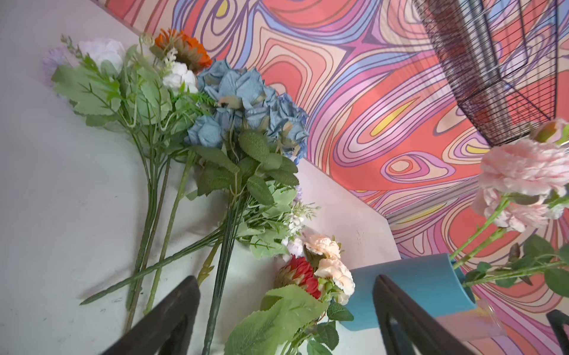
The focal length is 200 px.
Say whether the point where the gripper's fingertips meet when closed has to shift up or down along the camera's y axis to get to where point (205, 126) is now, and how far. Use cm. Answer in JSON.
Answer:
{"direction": "up", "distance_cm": 11.1}

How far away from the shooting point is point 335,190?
652 millimetres

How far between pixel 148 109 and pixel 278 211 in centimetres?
21.0

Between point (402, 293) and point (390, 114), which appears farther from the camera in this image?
point (390, 114)

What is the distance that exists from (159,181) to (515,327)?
3.047 ft

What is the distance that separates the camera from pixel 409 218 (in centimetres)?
86.6

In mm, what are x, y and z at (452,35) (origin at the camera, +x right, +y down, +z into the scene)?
(353, -279, 424)

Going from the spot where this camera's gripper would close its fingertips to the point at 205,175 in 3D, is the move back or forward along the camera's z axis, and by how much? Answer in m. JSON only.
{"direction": "forward", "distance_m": 0.139}

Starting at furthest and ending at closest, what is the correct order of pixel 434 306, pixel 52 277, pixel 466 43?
pixel 466 43
pixel 434 306
pixel 52 277

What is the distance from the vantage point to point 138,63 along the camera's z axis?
0.22 meters

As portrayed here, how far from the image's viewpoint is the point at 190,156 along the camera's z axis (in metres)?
0.29

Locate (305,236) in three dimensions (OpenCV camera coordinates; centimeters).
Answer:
(4.1, 12.7, 43.2)

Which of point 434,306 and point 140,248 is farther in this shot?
point 434,306

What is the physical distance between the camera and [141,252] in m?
0.21

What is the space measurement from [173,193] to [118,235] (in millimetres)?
77

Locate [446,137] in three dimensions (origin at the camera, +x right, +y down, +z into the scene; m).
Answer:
(0.501, -0.109, 0.622)

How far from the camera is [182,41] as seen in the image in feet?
1.15

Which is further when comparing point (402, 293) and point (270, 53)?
point (270, 53)

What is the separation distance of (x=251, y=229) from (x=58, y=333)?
0.18 meters

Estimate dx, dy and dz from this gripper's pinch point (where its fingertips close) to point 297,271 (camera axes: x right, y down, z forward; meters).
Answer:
(0.016, 0.082, 0.197)

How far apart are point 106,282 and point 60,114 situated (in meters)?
0.19

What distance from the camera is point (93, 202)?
0.21 meters

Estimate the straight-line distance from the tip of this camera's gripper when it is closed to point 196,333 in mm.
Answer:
199

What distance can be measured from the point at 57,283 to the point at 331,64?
53.7 centimetres

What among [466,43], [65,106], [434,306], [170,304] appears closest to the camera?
[170,304]

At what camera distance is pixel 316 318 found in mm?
295

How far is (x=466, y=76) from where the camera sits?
47.2 centimetres
